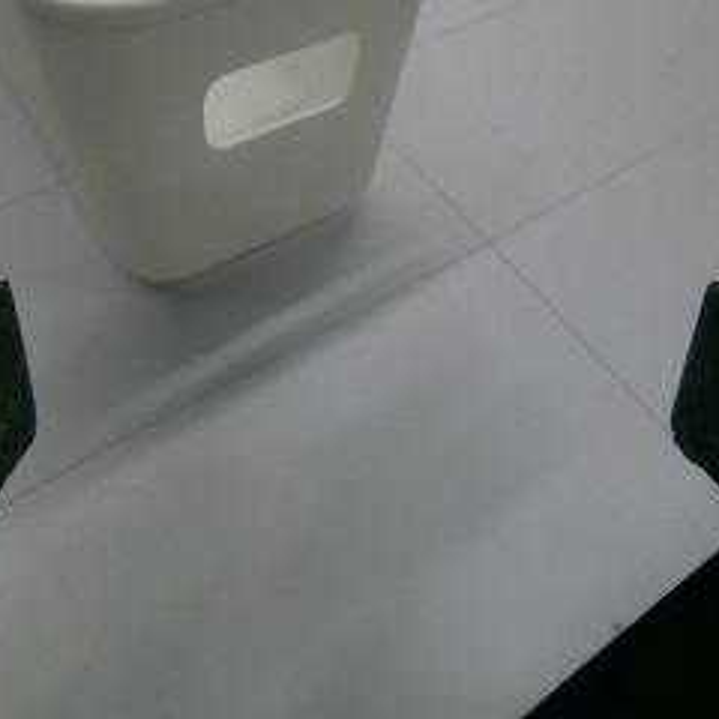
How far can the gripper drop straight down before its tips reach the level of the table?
7.2 centimetres

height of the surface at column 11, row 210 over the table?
0.0 centimetres

